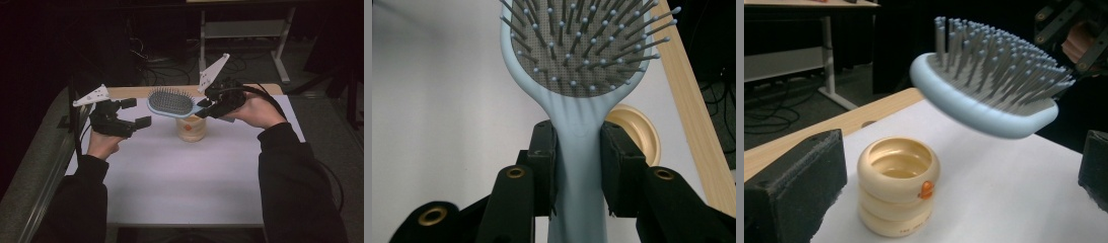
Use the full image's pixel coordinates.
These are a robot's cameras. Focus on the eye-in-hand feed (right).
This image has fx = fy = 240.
What distance is the cream ringed cup at 897,191 from the camera at?
A: 261 mm
B: 434 mm
=> A
Before I pick it up, is the cream ringed cup at 897,191 wider than 44 mm?
A: No
B: Yes
=> B
